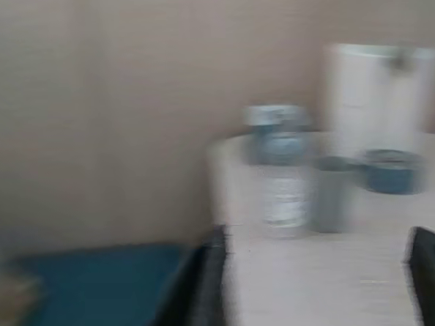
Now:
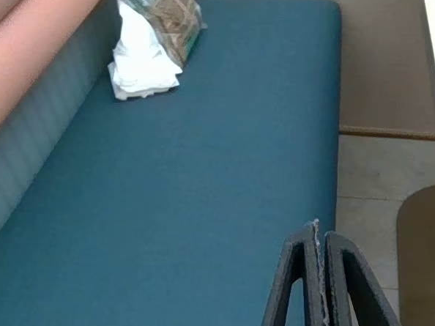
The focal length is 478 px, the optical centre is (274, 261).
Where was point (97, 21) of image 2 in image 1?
out of view
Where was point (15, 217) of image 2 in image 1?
out of view
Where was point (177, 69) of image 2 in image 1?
out of view
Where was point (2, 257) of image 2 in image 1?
out of view
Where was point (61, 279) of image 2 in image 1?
out of view
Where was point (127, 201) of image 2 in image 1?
out of view
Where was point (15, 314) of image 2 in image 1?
out of view
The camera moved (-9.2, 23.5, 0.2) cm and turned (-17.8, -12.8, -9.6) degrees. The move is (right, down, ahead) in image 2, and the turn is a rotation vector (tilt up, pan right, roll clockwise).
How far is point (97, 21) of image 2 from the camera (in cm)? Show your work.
Match in image 1: out of view, so can't triangulate
Depth by eye ≈ 101.0 cm
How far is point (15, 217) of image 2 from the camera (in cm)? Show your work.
Match in image 1: out of view, so can't triangulate
Depth by eye ≈ 77.7 cm
